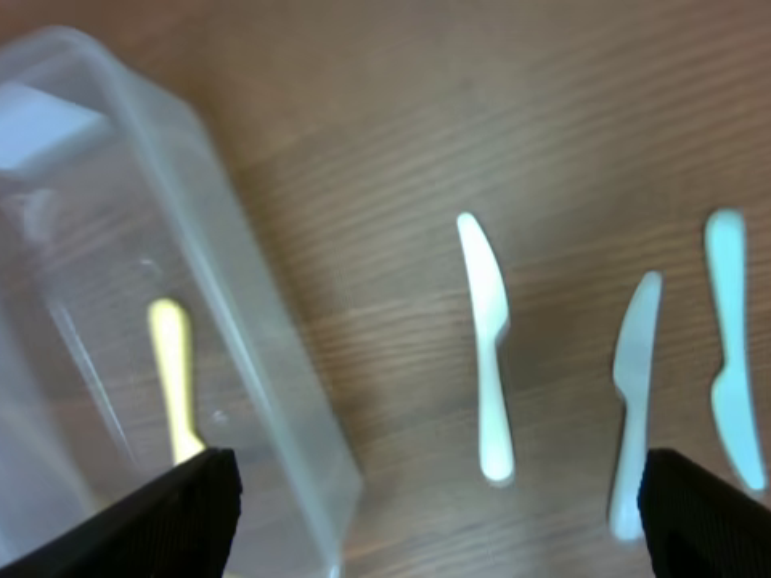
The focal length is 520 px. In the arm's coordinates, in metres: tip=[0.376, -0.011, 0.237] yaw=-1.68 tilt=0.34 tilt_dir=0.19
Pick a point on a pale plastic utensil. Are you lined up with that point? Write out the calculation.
Pale plastic utensil: at (490, 312)
Where the gripper would land: (471, 300)
Error right in the picture ≈ 0.013 m
Error up in the picture ≈ -0.007 m
Picture right, in the arm's axes = (cos(yaw), sin(yaw)) = (cos(-1.68), sin(-1.68)) = (-0.109, -0.994)
Picture up, in the arm's axes = (-sin(yaw), cos(yaw)) = (0.994, -0.109)
Move = error right × picture right + error up × picture up = 0.013 × (-0.109, -0.994) + (-0.007) × (0.994, -0.109) = (-0.008, -0.012) m
New position = tip + move = (0.376, -0.011) + (-0.008, -0.012) = (0.368, -0.023) m
Length of the move = √((-0.008)² + (-0.012)²) = 0.014 m
Lined up (within 0.02 m)? 0.014 < 0.02, so yes
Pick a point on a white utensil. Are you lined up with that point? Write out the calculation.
White utensil: at (633, 355)
Where the gripper would land: (471, 300)
Error right in the picture ≈ 0.103 m
Error up in the picture ≈ -0.032 m
Picture right, in the arm's axes = (cos(yaw), sin(yaw)) = (cos(-1.68), sin(-1.68)) = (-0.109, -0.994)
Picture up, in the arm's axes = (-sin(yaw), cos(yaw)) = (0.994, -0.109)
Move = error right × picture right + error up × picture up = 0.103 × (-0.109, -0.994) + (-0.032) × (0.994, -0.109) = (-0.043, -0.099) m
New position = tip + move = (0.376, -0.011) + (-0.043, -0.099) = (0.333, -0.110) m
Length of the move = √((-0.043)² + (-0.099)²) = 0.108 m
Lined up (within 0.02 m)? 0.108 ≥ 0.02, so no
